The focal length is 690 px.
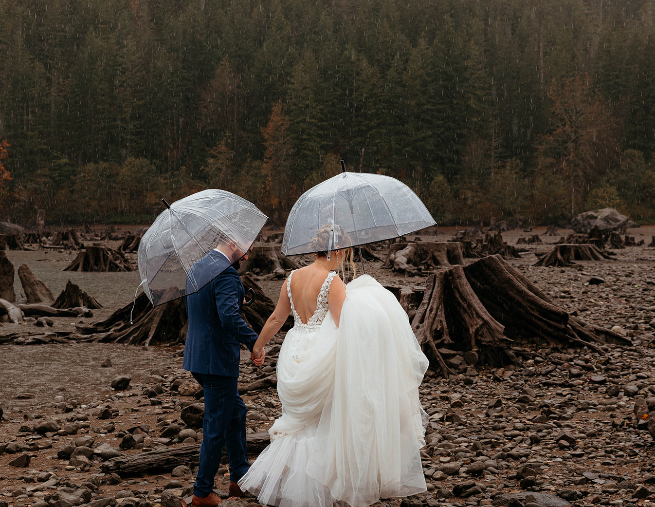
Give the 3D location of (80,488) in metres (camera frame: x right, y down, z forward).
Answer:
(-1.73, 1.64, 4.89)

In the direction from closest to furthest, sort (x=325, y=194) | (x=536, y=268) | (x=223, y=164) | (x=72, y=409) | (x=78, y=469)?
1. (x=325, y=194)
2. (x=78, y=469)
3. (x=72, y=409)
4. (x=536, y=268)
5. (x=223, y=164)

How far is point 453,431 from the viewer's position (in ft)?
20.9

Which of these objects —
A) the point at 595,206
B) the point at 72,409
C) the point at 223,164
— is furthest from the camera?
the point at 223,164

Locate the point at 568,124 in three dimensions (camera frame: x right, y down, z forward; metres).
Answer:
(24.24, -12.99, 69.62)

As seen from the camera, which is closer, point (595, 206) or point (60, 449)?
point (60, 449)

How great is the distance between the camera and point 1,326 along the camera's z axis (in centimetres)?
1366

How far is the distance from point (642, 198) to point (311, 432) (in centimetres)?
6764

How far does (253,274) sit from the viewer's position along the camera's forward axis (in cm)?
2216

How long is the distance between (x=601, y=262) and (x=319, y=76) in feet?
186

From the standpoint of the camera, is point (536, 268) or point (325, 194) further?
point (536, 268)

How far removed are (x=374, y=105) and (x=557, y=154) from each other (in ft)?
63.8

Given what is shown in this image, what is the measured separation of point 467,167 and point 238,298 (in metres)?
68.2

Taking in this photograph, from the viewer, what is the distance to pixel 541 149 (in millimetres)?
71586

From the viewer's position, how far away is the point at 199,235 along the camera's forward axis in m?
4.57

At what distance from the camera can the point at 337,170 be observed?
2675 inches

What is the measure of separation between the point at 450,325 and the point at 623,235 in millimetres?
40411

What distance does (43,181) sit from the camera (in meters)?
75.5

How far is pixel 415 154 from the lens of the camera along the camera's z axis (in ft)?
235

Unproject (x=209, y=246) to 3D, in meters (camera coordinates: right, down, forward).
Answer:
(-0.77, -0.04, 4.58)

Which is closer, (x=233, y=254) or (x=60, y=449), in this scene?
(x=233, y=254)

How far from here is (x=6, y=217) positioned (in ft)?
238

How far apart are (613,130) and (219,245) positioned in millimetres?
75014
